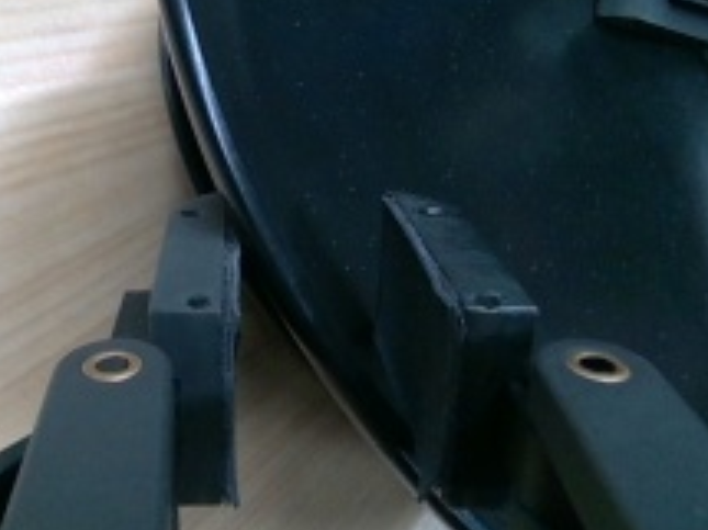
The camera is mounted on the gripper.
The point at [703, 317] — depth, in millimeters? 210
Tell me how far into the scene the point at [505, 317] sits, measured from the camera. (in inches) 3.1
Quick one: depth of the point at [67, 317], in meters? 0.156
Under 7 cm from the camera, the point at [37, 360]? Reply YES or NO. NO.
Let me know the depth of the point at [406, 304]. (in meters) 0.094
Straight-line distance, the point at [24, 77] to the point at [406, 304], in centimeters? 13.1
